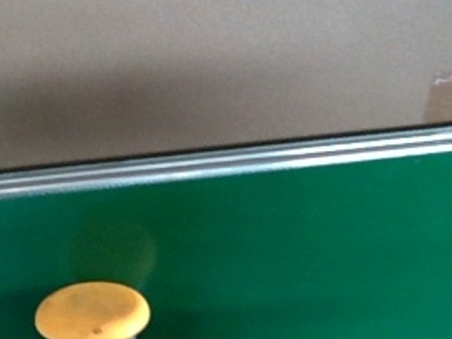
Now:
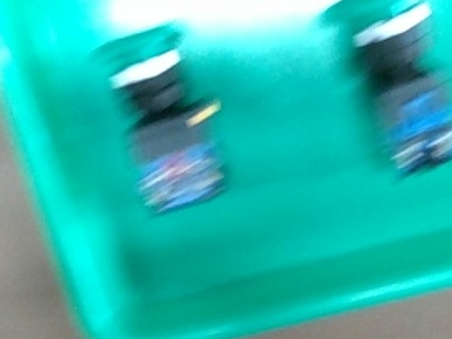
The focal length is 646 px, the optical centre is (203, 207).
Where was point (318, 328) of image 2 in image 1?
out of view
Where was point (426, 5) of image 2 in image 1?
out of view
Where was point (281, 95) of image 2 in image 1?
out of view
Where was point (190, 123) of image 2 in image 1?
out of view
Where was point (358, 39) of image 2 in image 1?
out of view
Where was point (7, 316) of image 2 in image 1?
out of view
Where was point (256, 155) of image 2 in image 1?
out of view
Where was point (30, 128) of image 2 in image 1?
out of view
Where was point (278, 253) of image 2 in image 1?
out of view
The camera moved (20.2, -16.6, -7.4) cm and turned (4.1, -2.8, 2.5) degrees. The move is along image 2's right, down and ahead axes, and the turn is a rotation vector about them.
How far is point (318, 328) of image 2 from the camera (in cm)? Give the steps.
In image 1: out of view, so can't triangulate
Depth ≈ 33.1 cm
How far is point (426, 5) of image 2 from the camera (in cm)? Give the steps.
In image 1: out of view, so can't triangulate
Depth ≈ 28.7 cm
